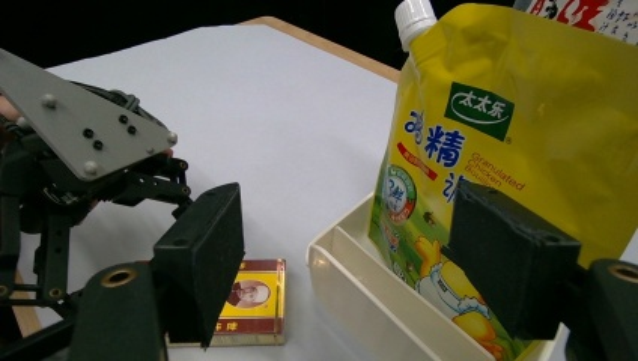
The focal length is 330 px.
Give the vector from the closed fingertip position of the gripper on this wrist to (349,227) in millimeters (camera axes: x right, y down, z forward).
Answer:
(17, 33, 161)

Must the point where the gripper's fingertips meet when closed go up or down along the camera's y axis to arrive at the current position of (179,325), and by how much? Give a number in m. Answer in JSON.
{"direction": "down", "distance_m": 0.024}

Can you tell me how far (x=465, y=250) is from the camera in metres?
0.091

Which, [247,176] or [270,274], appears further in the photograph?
[247,176]

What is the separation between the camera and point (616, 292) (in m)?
0.056

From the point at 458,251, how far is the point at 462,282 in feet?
0.340

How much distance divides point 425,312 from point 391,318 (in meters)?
0.045

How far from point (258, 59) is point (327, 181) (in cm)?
31.3

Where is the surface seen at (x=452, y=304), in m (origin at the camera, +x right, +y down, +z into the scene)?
(0.079, 0.074, 0.193)

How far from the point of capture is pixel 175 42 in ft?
1.963

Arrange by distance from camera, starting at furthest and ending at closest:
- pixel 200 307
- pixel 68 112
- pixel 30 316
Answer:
pixel 30 316
pixel 68 112
pixel 200 307

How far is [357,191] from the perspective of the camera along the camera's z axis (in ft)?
1.154

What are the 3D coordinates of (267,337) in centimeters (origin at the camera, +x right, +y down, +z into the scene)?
(-3.6, 11.0, 22.9)

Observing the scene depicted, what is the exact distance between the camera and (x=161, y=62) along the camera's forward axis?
54.0cm

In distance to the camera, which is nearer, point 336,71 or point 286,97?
point 286,97

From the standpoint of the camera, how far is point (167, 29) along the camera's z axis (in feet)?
3.917

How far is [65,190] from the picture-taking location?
0.605 ft

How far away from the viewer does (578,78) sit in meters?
0.110

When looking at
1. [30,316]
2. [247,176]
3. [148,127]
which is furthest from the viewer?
[247,176]

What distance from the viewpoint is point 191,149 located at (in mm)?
391

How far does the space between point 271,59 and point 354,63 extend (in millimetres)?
147

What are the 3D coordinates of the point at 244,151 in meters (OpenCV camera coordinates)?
(-0.088, -0.035, 0.391)

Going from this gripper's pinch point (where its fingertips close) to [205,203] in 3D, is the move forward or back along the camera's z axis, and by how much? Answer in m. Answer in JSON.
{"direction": "back", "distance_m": 0.027}

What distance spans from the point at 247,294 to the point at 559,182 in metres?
0.203

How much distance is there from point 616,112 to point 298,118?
1.199ft

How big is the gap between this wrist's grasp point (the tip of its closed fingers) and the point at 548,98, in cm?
8.7

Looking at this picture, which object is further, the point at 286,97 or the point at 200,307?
the point at 286,97
